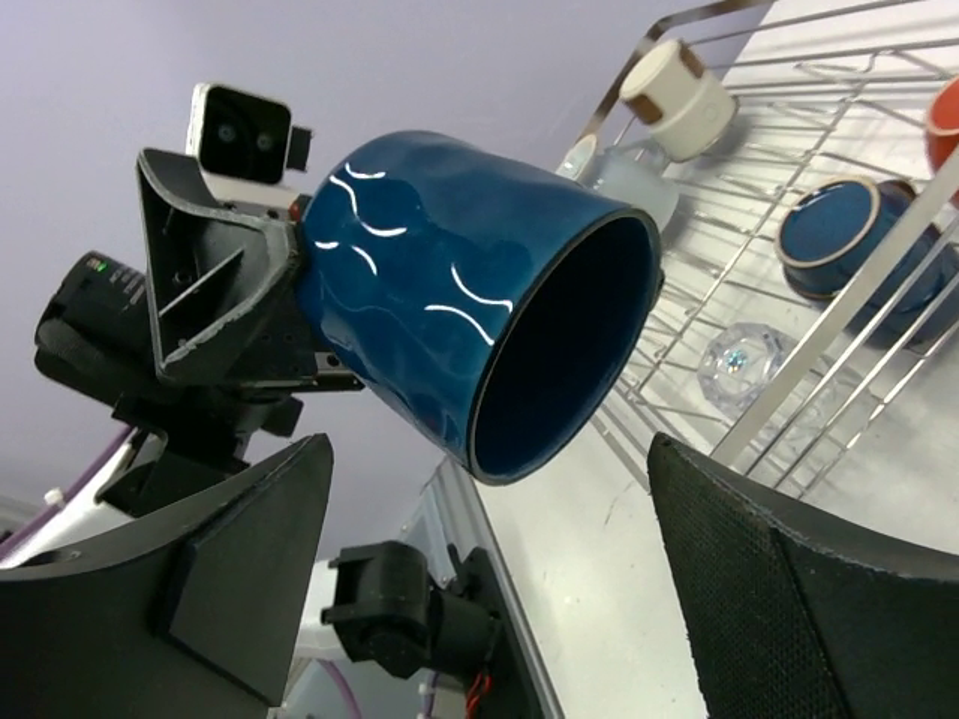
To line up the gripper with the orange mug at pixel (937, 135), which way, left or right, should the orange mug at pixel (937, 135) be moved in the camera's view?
Left.
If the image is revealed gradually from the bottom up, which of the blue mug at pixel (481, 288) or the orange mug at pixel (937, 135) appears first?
The blue mug.
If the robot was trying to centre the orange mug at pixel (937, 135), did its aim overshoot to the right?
No.
